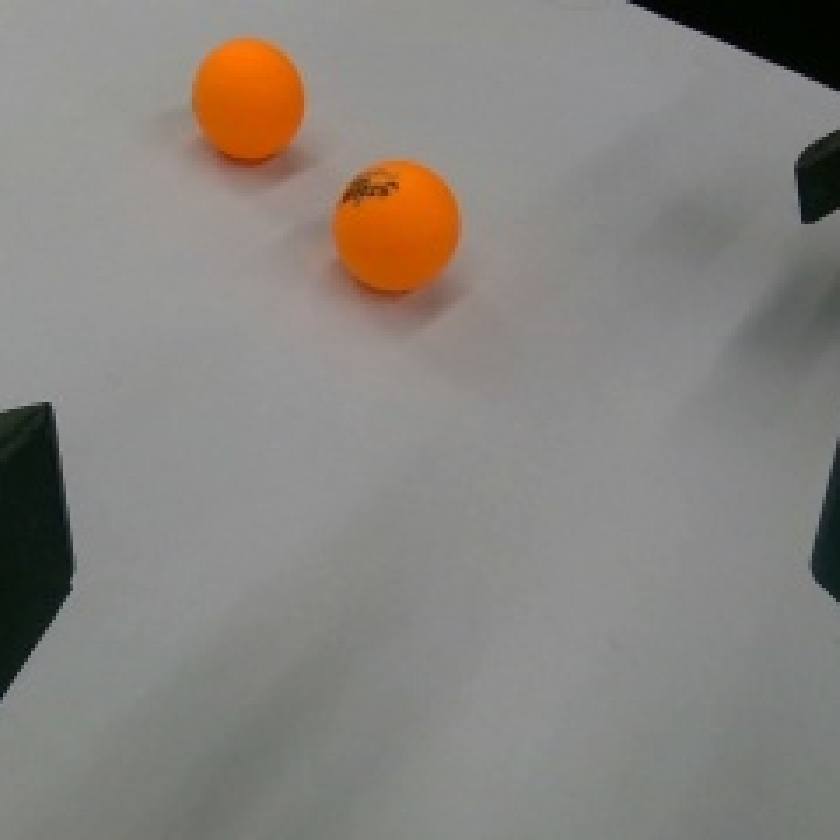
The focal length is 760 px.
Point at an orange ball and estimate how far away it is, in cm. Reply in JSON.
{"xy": [250, 82], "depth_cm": 25.9}
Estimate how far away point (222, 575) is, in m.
0.180
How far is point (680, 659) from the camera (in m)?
0.185
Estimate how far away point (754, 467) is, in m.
0.230
